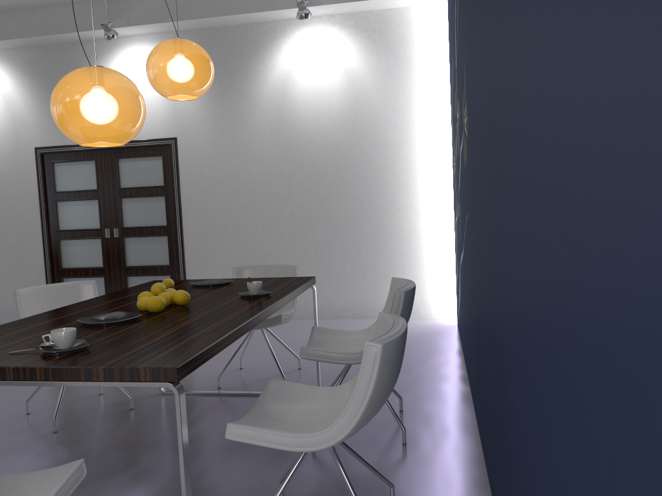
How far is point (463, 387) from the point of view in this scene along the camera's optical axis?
3.78 metres

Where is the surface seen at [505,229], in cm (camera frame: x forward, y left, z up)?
(163, -50, 5)

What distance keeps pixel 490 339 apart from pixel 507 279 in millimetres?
644

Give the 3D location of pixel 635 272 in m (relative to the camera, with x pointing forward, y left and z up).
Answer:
(0.59, -0.31, -0.03)

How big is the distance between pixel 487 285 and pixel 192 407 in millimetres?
2191

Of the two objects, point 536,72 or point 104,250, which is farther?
point 104,250

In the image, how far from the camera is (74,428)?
11.0 feet

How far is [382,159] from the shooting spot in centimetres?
597

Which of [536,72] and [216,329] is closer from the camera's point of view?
[536,72]

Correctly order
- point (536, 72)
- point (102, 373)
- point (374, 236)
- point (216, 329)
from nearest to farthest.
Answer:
point (536, 72) → point (102, 373) → point (216, 329) → point (374, 236)

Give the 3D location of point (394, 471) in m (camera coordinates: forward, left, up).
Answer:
(2.65, -0.29, -1.03)

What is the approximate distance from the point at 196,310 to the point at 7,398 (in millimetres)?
2255

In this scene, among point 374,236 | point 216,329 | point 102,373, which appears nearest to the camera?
point 102,373

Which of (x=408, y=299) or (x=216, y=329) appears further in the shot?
(x=408, y=299)

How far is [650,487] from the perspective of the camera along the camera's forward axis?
1.86 feet

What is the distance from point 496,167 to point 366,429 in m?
1.85

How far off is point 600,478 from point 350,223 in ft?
17.6

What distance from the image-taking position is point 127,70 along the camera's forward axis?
638 cm

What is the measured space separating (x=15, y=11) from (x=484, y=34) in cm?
604

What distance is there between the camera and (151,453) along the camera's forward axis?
9.72ft

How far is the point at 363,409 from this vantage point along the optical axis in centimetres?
185

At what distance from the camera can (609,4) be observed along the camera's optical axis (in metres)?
0.64

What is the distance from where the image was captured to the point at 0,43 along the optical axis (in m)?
6.39
